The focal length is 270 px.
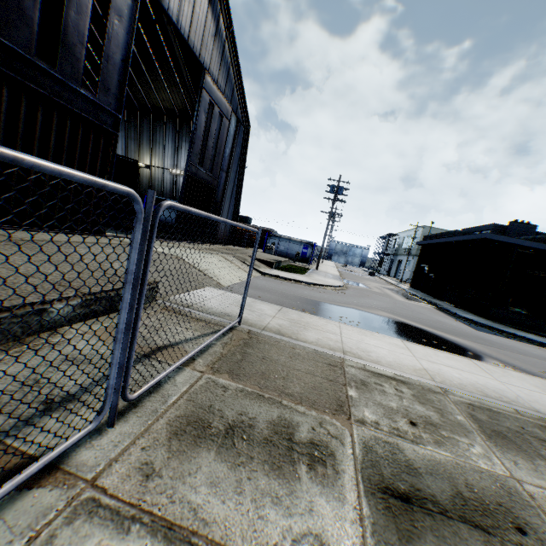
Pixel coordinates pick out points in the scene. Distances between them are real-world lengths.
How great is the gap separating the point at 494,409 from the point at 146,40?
92.8ft

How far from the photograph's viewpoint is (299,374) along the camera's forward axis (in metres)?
4.48

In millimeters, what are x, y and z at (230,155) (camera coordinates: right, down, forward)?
(-3502, -9728, 22641)

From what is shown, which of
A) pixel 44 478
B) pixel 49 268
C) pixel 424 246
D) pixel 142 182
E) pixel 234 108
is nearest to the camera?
pixel 44 478

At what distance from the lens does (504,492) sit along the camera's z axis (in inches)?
114

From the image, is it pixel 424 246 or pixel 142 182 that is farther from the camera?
pixel 424 246

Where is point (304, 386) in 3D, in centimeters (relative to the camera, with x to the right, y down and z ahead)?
(47, 172, 413)

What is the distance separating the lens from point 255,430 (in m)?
2.97

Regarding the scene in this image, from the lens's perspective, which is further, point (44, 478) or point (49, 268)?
point (49, 268)

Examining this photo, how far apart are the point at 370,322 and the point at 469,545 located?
28.0 ft

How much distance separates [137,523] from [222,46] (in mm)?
23005

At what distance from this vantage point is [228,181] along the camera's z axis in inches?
936

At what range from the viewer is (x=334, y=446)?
301cm

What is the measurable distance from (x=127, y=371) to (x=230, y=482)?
1345 millimetres

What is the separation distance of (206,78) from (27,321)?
1799 centimetres

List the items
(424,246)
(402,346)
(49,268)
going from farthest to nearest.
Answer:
1. (424,246)
2. (402,346)
3. (49,268)

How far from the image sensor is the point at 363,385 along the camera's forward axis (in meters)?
4.65

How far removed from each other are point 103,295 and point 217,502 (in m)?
4.01

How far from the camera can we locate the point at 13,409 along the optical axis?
8.25 feet

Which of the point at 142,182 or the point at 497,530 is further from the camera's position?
the point at 142,182

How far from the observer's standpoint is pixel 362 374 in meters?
5.09

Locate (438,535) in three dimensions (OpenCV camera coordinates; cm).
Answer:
(136, 216, 225)

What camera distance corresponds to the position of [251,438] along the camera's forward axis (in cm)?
284
